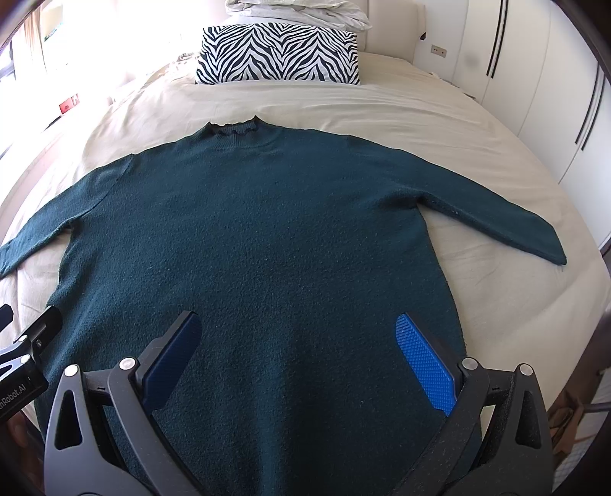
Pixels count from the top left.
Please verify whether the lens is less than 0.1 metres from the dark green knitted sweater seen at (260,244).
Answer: no
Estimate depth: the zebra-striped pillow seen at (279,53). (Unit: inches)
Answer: About 24.2 inches from the camera.
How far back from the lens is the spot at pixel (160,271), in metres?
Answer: About 0.214 metres.
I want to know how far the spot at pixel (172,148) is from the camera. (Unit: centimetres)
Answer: I'd say 35.5 centimetres.
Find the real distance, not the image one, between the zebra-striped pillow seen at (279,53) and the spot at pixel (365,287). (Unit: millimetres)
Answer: I'd say 822 millimetres.
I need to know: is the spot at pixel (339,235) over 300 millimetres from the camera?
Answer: no
